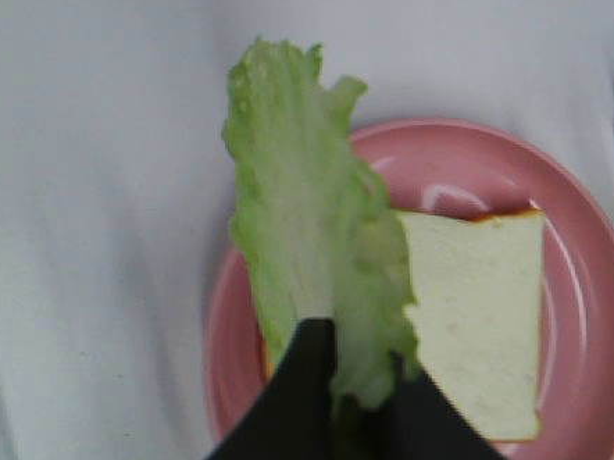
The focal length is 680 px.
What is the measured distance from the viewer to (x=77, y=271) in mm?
299

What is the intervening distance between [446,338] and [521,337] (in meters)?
0.039

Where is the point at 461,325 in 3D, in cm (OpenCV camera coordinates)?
(6.9, 4.3, 30.5)

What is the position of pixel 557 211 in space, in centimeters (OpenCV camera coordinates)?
(12.2, -0.9, 33.0)

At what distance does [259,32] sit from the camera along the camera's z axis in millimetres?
318

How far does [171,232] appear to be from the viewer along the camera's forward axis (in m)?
0.308

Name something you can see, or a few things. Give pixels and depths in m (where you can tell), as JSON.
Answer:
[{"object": "plate", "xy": [591, 302], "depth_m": 0.340}, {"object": "leaf", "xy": [296, 198]}]

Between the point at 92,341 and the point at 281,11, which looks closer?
the point at 92,341

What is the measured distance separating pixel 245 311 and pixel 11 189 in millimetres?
109

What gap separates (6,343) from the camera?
0.959 feet

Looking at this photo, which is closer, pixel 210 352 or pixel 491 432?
pixel 210 352

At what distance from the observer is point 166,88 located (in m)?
0.308

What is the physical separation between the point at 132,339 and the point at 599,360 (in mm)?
222

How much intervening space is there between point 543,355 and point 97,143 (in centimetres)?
23.3

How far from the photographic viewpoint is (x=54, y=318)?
0.973 ft

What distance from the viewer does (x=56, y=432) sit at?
0.296 m

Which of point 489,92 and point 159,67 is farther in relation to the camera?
point 489,92

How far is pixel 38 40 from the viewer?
0.973 ft
